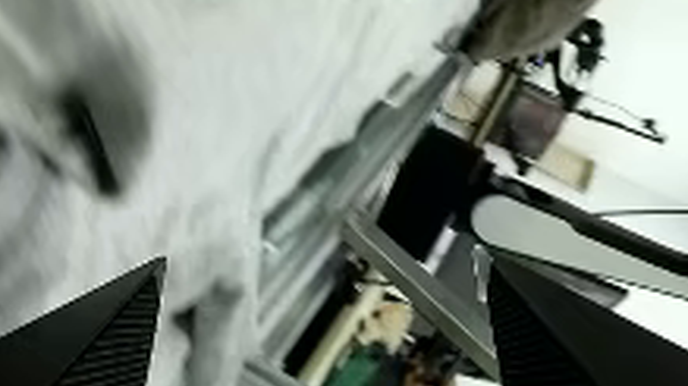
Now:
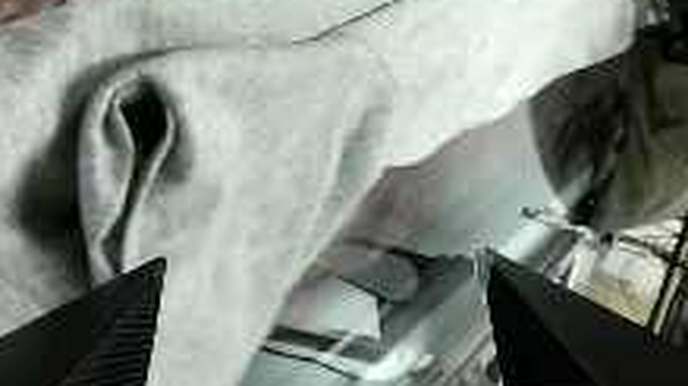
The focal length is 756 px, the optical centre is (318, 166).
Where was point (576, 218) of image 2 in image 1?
[456, 45]
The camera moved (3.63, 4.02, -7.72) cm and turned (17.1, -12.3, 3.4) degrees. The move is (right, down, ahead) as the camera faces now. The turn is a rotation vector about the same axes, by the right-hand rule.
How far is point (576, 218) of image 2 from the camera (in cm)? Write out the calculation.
In image 1: (456, 45)
Lens distortion: small
Without the rotation = (456, 45) rotated by (-17.1, 12.3, -3.4) degrees = (632, 259)
Shift in x = 632 - 576 = 56 px
Pixels from centre = 632 - 318 = 314 px
Depth = (focal length × move right - pixels from centre × move ahead) / shift = (756 × 3.63 - 314 × (-7.72)) / 56 = (2744.28 - (-2424.08)) / 56 = 5168.36 / 56 = 92.3 cm
